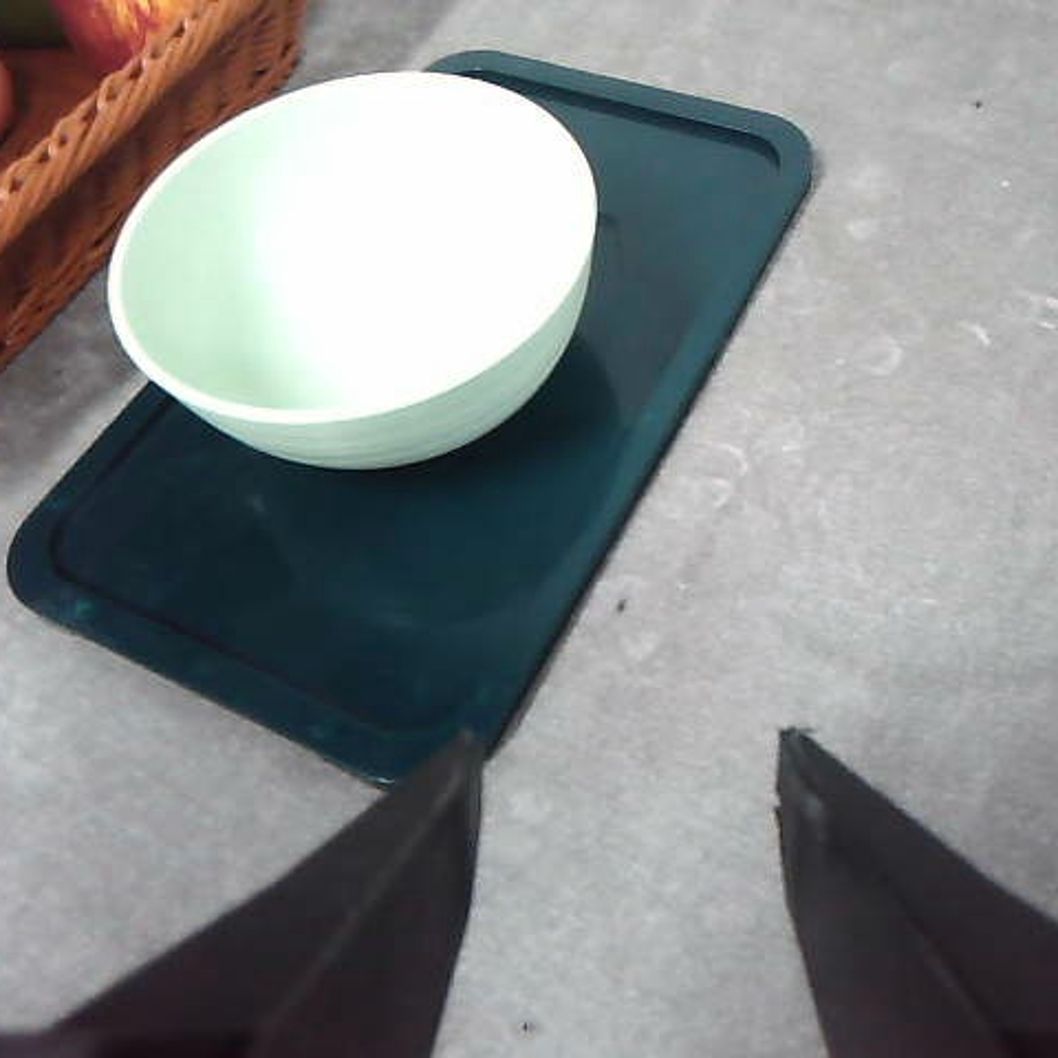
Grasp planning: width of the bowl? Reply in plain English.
In reality, the bowl is 12.8 cm wide.
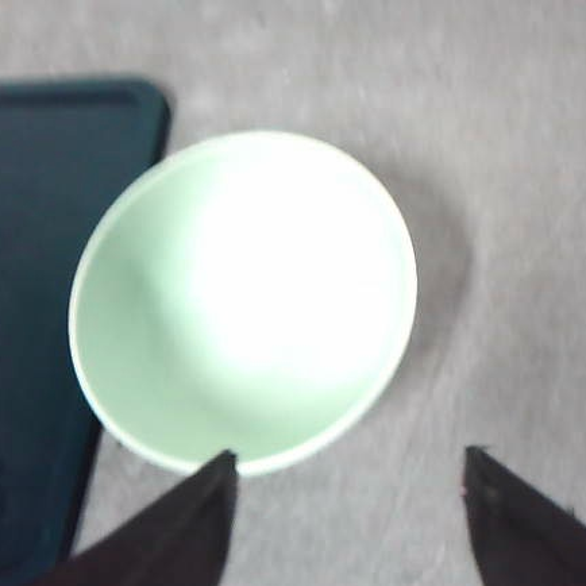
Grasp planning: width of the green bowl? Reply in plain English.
In reality, the green bowl is 13.8 cm wide.
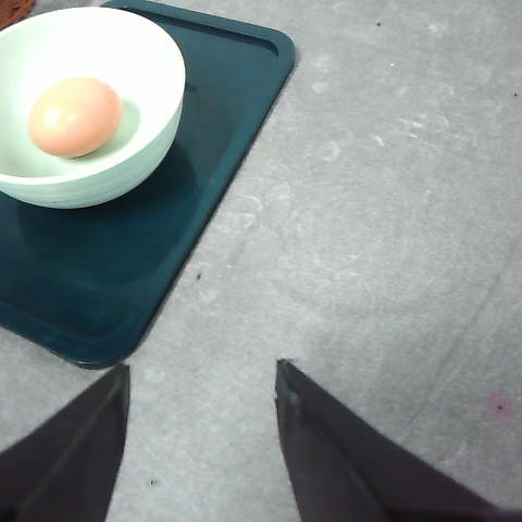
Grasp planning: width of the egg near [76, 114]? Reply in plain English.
In reality, the egg near [76, 114] is 5.3 cm wide.
